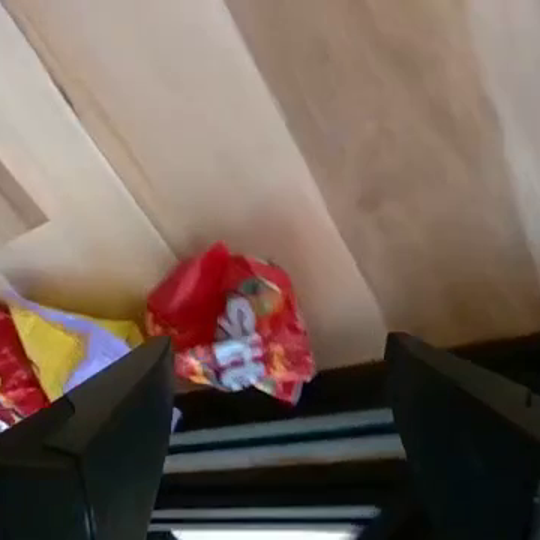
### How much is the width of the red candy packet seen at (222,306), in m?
0.051 meters, roughly.

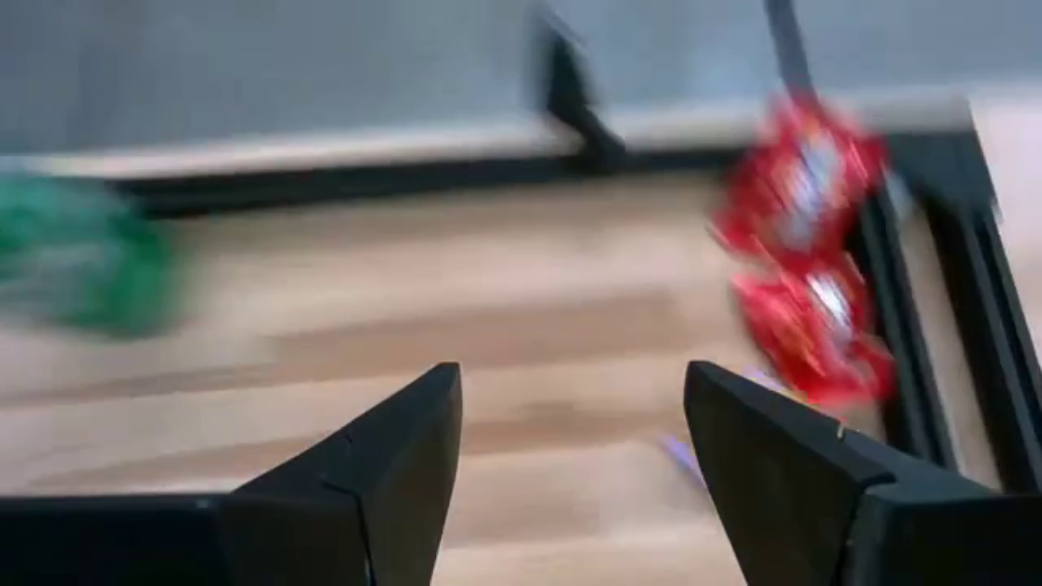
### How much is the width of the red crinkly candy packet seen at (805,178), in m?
0.065 meters, roughly.

